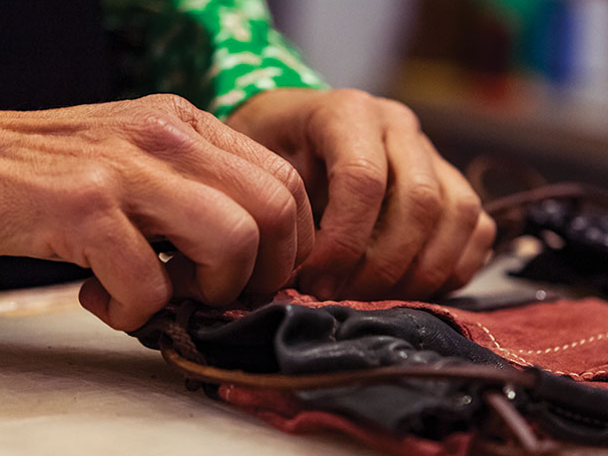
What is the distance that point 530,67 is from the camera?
2791 millimetres

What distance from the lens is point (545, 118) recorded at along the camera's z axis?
2324mm

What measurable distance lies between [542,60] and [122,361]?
2395 millimetres

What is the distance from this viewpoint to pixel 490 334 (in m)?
0.55

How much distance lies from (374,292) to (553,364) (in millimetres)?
154

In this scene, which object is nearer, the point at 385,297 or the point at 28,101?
the point at 385,297

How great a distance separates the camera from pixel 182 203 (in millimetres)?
478

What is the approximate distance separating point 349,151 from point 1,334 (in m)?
0.24

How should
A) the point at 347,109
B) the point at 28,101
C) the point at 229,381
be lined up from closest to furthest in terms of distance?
the point at 229,381 → the point at 347,109 → the point at 28,101

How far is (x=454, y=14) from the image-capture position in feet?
9.06

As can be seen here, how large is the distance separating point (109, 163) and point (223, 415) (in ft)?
0.43

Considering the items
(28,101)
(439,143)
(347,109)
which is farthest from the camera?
(439,143)

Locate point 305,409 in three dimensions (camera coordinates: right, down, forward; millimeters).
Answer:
(0, 78, 442)

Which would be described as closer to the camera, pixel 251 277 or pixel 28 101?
pixel 251 277

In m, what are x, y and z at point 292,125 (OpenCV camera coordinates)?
(-0.01, -0.07, 0.74)

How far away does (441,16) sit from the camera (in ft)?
9.09

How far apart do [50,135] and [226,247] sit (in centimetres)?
11

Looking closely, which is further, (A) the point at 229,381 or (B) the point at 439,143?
(B) the point at 439,143

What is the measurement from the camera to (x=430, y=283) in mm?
654

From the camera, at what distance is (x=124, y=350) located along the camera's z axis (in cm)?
59

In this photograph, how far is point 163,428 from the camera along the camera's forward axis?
1.50 ft

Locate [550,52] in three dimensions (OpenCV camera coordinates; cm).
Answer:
(67, -48, 276)

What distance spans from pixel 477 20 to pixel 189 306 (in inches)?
92.0
